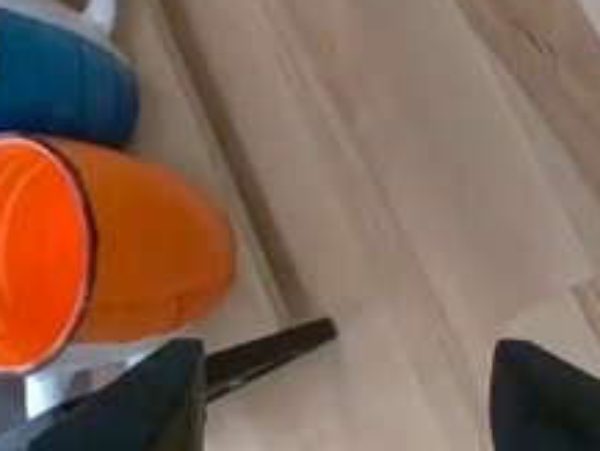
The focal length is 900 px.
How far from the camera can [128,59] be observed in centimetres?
42.1

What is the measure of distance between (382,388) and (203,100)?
170 millimetres

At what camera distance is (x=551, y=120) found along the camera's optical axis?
364 mm

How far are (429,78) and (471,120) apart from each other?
27 millimetres

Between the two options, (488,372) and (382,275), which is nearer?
(488,372)

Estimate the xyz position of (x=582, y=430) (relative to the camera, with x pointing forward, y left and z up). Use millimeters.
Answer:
(82, -26, -19)

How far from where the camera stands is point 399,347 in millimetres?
393

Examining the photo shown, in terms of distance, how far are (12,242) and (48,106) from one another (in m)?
0.056

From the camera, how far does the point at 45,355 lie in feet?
0.994

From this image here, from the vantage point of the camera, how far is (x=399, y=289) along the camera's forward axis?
15.51 inches

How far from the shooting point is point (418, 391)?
387 mm

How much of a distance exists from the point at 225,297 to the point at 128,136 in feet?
0.295

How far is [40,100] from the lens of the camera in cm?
34.8

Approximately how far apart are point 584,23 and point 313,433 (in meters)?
0.213

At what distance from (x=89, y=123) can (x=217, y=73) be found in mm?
92

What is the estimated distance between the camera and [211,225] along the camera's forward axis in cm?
37.1

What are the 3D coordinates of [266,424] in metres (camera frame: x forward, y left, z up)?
(0.426, 0.016, -0.095)

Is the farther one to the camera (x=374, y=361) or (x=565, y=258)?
(x=374, y=361)

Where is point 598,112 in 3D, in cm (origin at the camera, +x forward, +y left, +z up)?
(35.4, -11.7, 4.5)

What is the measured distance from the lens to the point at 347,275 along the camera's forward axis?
408 mm
